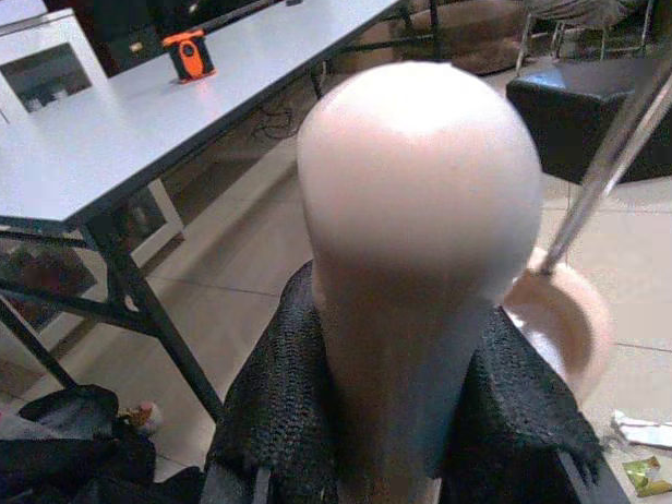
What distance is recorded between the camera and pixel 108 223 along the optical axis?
1.740ft

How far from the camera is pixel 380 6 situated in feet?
3.549

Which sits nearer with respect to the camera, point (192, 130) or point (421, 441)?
point (421, 441)

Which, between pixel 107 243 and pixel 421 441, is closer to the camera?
pixel 421 441

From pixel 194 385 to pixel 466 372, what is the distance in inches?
28.50

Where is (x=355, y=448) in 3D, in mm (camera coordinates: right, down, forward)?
(3, 30, 69)

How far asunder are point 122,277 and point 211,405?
11.36 inches

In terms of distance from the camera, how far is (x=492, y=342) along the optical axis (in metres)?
0.062

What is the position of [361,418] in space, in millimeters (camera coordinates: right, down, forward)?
(4, 24, 64)

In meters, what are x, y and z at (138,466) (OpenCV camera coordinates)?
(-0.391, 0.424, 0.884)

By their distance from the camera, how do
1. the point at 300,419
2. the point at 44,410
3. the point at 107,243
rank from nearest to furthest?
the point at 300,419 → the point at 107,243 → the point at 44,410

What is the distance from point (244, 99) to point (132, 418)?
0.743m

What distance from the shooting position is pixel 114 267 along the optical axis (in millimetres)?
559

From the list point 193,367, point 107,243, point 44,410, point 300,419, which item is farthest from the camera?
point 44,410

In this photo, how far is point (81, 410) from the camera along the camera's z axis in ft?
2.969

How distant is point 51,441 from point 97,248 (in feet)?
1.402

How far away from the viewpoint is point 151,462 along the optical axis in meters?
0.942

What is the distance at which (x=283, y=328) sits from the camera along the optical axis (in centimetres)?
6.8

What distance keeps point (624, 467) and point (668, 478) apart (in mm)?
61

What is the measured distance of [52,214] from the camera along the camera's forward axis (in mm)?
460

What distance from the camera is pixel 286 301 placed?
74 millimetres

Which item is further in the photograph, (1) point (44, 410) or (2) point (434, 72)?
(1) point (44, 410)
